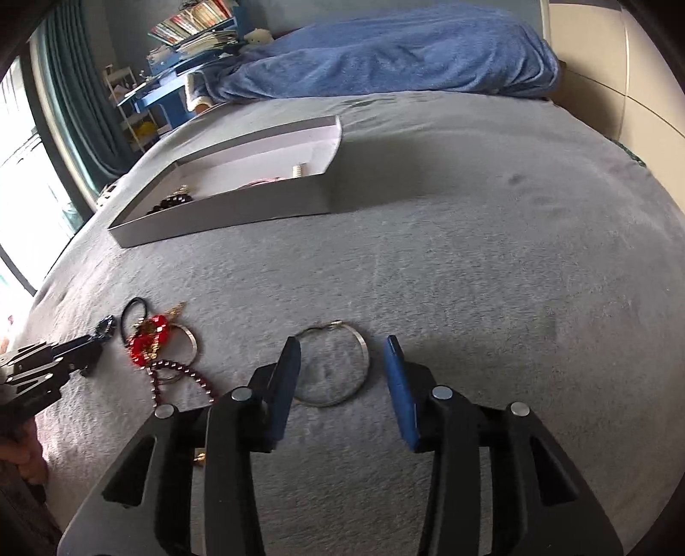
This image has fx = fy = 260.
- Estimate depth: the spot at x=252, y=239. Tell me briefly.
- It's roughly 212 mm from the lens.
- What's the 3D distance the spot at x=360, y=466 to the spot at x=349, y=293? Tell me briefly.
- My estimate is 98 mm.
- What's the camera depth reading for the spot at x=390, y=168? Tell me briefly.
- I'd estimate 259 mm.
